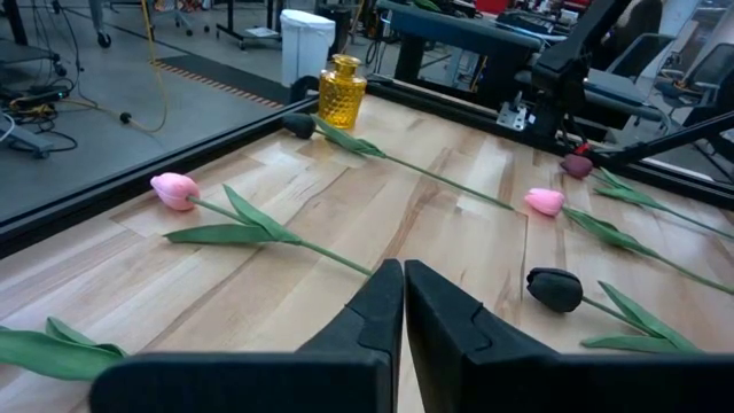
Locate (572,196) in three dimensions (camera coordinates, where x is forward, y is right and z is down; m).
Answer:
(0.548, 0.301, -0.020)

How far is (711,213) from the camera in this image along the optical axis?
0.60 metres

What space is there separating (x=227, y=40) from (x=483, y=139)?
189.12 inches

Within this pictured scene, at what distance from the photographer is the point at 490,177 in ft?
1.79

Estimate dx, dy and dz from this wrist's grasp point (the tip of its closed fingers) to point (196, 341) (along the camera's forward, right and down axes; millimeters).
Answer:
(129, -123, 66)

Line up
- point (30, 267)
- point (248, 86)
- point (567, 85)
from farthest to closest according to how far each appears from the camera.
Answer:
1. point (248, 86)
2. point (567, 85)
3. point (30, 267)

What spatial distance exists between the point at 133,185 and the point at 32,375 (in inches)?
7.26

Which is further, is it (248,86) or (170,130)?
(248,86)

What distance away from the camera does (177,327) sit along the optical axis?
0.802 ft

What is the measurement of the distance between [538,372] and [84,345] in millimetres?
261

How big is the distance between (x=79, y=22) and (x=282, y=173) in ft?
16.45

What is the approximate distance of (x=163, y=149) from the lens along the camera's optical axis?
2.15 metres

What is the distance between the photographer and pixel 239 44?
4.52 m

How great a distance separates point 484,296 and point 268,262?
0.19 metres

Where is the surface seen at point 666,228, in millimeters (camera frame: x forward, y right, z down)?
(518, 419, 26)

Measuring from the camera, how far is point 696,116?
4.57 m

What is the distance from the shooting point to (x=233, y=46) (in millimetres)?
4371

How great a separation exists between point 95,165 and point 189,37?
3128 millimetres

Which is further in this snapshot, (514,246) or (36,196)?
(36,196)

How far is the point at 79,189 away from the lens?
314mm

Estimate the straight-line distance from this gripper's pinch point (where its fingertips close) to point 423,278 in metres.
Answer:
0.02

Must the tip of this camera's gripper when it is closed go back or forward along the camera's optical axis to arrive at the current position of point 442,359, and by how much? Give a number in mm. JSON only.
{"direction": "back", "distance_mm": 42}

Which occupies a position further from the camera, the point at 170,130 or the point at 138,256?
the point at 170,130

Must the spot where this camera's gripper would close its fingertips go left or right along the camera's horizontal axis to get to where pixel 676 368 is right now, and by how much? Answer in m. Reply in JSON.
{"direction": "right", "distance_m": 0.019}

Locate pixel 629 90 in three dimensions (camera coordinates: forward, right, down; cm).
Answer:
(107.8, 75.9, -35.2)

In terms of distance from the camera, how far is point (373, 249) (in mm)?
353

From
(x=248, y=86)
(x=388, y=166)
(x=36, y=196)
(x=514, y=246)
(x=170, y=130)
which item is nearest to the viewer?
(x=514, y=246)
